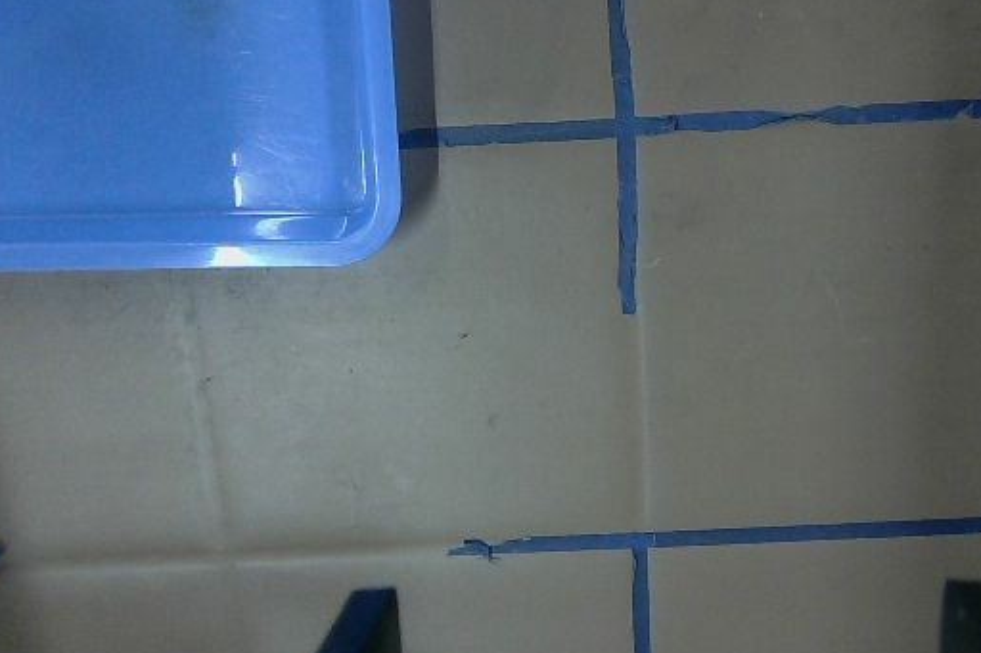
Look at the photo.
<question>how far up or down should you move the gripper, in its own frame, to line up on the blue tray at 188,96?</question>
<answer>12.1 centimetres up</answer>
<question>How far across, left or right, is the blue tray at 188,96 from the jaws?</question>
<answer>22.8 centimetres to the left</answer>
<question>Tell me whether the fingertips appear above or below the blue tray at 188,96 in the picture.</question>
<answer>Below</answer>
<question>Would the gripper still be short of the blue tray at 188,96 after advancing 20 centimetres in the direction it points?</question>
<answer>Yep</answer>
